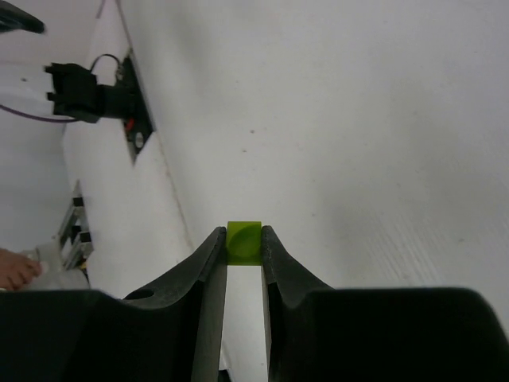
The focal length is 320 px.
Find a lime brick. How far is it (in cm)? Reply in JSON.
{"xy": [243, 241], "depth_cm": 14.7}
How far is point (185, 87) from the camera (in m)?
0.468
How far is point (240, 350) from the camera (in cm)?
42.2
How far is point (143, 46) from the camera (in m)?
0.560
